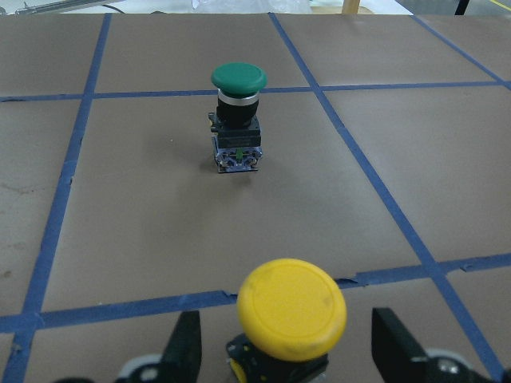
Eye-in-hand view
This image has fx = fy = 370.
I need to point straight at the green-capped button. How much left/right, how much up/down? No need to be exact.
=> Left by 2 cm, up by 13 cm.
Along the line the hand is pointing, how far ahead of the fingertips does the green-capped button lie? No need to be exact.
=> 10 cm.
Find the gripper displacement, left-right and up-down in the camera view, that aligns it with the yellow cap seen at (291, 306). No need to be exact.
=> Right by 0 cm, up by 2 cm.
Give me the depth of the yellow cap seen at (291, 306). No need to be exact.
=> 13 cm.
